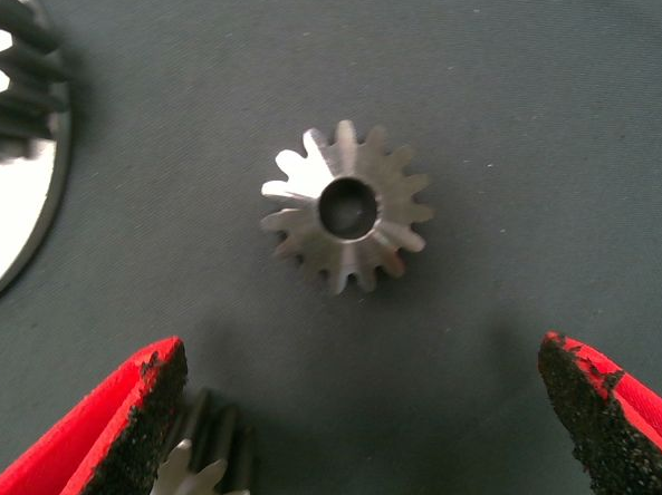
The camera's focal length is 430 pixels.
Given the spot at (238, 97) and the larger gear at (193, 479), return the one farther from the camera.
the spot at (238, 97)
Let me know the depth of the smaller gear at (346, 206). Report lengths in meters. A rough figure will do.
approx. 0.12 meters
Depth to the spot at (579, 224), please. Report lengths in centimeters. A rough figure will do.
approx. 14 centimeters
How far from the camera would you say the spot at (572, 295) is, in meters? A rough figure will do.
approx. 0.14 meters
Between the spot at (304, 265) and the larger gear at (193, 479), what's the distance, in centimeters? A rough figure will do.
approx. 6 centimeters
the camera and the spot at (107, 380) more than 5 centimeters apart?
yes
